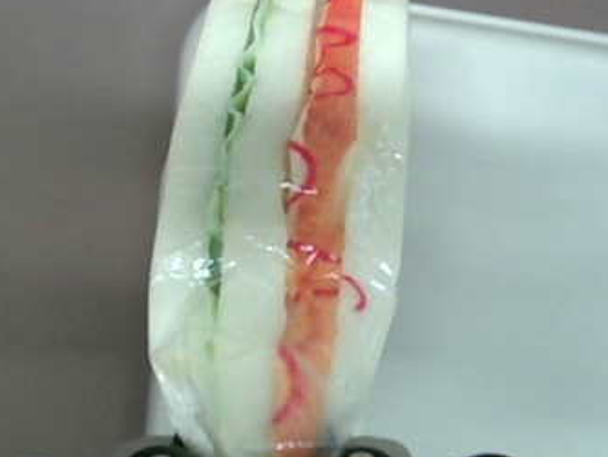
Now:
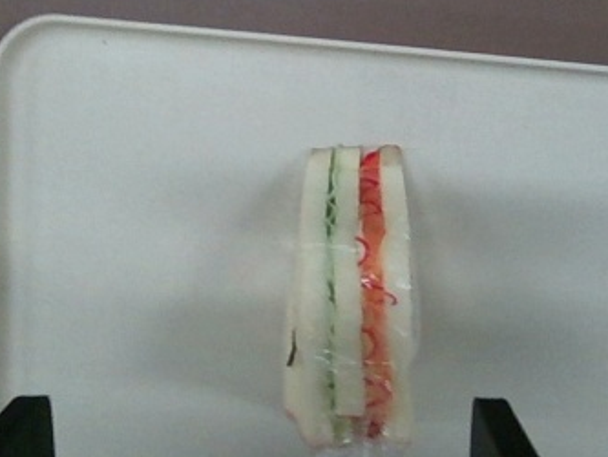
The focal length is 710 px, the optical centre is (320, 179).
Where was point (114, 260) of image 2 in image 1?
hidden
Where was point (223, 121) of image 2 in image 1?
[468, 132]
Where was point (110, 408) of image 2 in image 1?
out of view
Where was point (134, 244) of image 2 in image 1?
hidden
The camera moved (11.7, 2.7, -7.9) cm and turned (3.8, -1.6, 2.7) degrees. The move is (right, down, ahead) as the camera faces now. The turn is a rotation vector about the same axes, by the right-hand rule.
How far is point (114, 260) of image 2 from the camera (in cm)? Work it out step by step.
Match in image 1: hidden, so can't triangulate
Depth ≈ 37.8 cm
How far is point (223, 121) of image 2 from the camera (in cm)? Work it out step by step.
Match in image 1: (468, 132)
Lens distortion: small
Without the rotation = (468, 132) rotated by (-3.8, 1.6, -2.7) degrees = (487, 172)
Parallax in x = 487 - 223 = 264 px
Pixels from centre = 487 - 320 = 167 px
Depth = (focal length × move right - pixels from centre × move ahead) / parallax = (710 × 11.7 - 167 × (-7.9)) / 264 = (8307 - (-1319.3)) / 264 = 9626.3 / 264 = 36.5 cm
